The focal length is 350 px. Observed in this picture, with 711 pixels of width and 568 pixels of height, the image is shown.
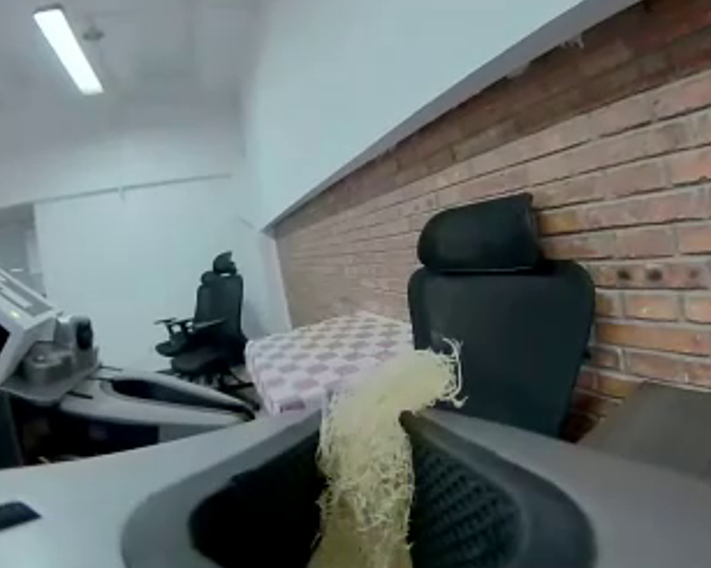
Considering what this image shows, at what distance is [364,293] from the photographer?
6.098 ft

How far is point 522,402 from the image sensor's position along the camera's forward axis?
703 millimetres

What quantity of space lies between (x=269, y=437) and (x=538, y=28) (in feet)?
2.326

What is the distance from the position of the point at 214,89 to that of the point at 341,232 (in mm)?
3139

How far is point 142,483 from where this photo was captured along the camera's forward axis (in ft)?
0.198

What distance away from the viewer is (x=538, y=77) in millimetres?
640

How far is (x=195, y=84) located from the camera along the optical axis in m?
3.569

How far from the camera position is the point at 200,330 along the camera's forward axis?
2718mm

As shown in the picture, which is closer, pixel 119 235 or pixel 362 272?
pixel 362 272

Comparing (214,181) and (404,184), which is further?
(214,181)

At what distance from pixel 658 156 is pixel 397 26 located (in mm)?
767

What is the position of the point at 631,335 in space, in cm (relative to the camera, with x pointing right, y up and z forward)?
(55.2, -11.7, 59.7)

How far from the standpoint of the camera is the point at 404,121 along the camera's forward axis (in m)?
0.947

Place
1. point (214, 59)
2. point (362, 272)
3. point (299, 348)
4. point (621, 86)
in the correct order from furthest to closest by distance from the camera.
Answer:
point (214, 59) > point (362, 272) > point (299, 348) > point (621, 86)

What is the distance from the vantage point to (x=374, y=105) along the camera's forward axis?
106.1cm

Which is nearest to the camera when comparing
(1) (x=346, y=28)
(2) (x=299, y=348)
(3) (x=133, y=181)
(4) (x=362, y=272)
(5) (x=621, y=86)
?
(5) (x=621, y=86)

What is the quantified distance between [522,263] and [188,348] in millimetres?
2946

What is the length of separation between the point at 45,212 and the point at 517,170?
4.666 m

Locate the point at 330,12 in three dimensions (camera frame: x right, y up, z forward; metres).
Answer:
(-0.115, 1.124, 1.199)

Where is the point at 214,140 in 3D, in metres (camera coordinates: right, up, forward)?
(-1.693, 1.669, 3.758)

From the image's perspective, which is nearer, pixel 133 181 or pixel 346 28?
pixel 346 28

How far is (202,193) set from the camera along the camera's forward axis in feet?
12.375

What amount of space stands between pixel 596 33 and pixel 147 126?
4.391 meters
